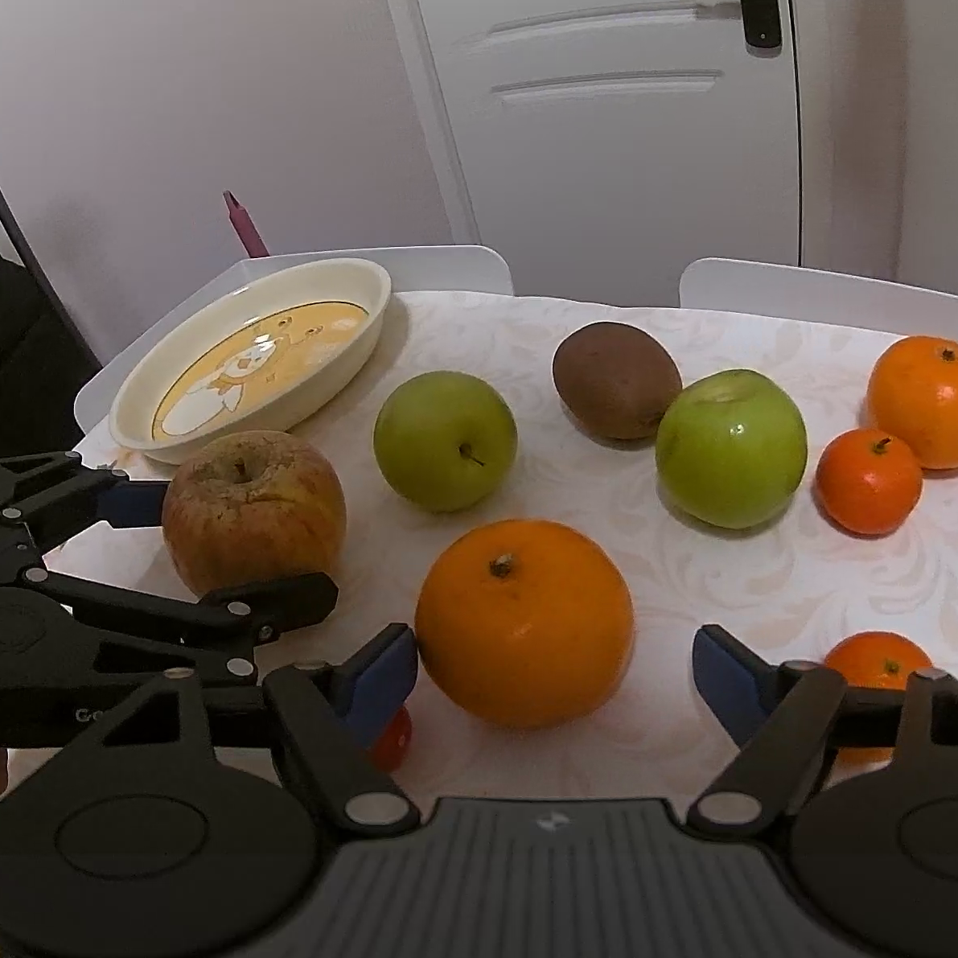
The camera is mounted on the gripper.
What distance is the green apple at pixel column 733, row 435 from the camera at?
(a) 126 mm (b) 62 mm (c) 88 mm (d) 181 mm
d
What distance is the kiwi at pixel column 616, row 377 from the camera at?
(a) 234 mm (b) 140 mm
a
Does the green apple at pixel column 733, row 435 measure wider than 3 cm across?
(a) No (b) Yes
b
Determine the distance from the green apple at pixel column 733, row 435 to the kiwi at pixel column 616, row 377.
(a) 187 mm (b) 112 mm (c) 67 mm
c
